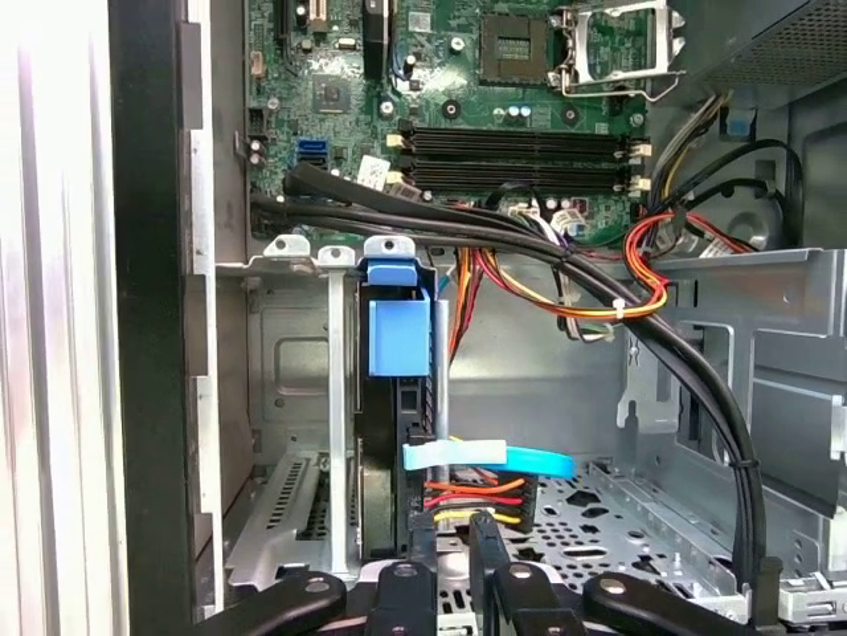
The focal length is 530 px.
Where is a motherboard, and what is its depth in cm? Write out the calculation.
Pixel: (428, 96)
Edges: (248, 121), (645, 121)
Apparent span = 645 − 248 = 397 px
Actual span ≈ 24.3 cm
Distance from the camera = focal length × actual span ÷ apparent span = 530 × 24.3 ÷ 397 = 32.4 cm
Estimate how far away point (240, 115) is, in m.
0.294
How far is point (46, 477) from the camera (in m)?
0.323
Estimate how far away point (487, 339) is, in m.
0.347
